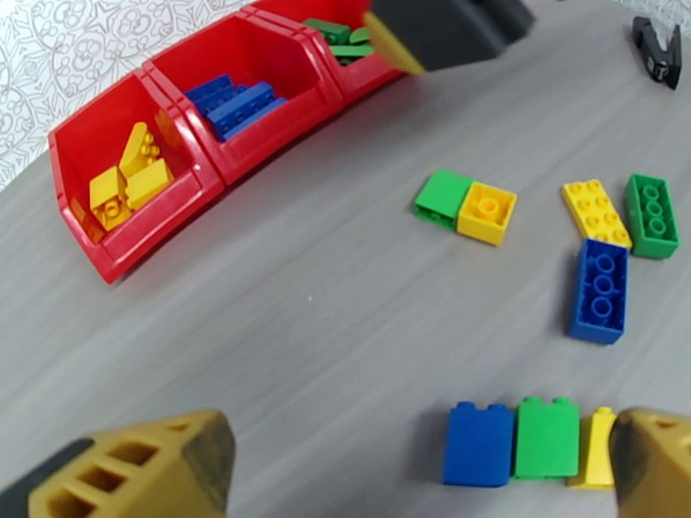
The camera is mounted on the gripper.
Would the yellow brick at (592, 209) need a longer hook than the blue lego at (479, 433) to pull it in to the camera? Return JSON. -> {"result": "yes"}
If a radar at the camera scanned the scene, which of the blue lego at (479, 433) or the yellow brick at (592, 209) would give the longer echo delay? Return JSON. -> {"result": "the yellow brick"}
Compared with the green brick at (652, 221), which side edge of the frame is the blue lego at (479, 433) closer to, left or right? Return JSON. -> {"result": "left"}
Suppose a robot labels objects in order along a horizontal pass, and the blue lego at (479, 433) gets a later label than the green brick at (652, 221). Did it start at the right or left? Return JSON. -> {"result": "right"}
